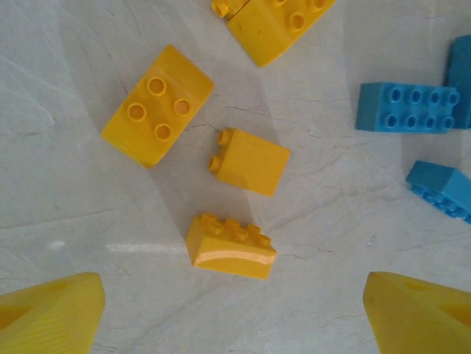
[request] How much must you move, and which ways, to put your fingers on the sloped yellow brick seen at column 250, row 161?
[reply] right: 1.1 centimeters, then up: 0.6 centimeters, then forward: 9.0 centimeters
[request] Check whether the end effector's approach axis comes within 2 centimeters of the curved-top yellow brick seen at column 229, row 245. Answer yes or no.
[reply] no
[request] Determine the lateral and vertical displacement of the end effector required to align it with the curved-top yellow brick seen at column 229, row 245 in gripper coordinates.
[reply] left: 0.1 centimeters, then down: 3.2 centimeters
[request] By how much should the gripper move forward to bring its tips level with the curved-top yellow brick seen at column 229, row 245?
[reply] 6.1 centimeters
